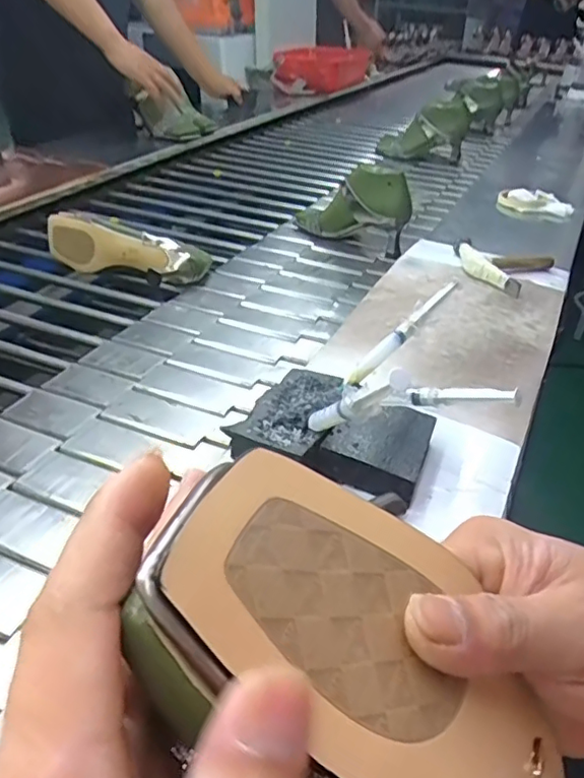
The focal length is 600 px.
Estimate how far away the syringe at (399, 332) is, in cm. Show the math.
Edges: (346, 385), (456, 282)
Physical span ≈ 15.1 cm
Apparent span = √((456 − 346)² + (385 − 282)²) = 151 px
Distance = focal length × physical span ÷ apparent span = 600 × 15.1 ÷ 151 = 60.0 cm
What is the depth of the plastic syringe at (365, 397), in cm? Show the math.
Edges: (307, 427), (407, 375)
Physical span ≈ 8.5 cm
Apparent span = √((407 − 307)² + (427 − 375)²) = 113 px
Distance = focal length × physical span ÷ apparent span = 600 × 8.5 ÷ 113 = 45.1 cm
